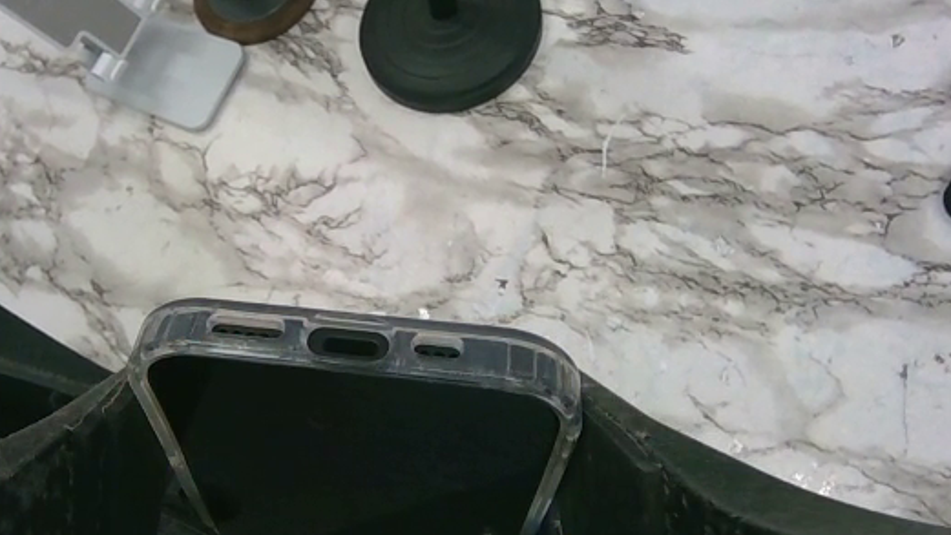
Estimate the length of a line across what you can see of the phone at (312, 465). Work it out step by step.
Physical span ≈ 7.2 cm
Opposite edges: (167, 450), (554, 490)
Span in pixels = √((554 - 167)² + (490 - 450)²) = 389 px
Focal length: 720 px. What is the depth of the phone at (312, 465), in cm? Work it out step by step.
Distance from the camera = focal length × physical span / span in pixels = 720 × 7.2 / 389 = 13.3 cm
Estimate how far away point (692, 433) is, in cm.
34.9
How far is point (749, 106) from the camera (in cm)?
38.4
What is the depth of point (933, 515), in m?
0.32
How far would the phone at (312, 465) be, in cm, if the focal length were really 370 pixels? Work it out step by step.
Distance from the camera = focal length × physical span / span in pixels = 370 × 7.2 / 389 = 6.8 cm
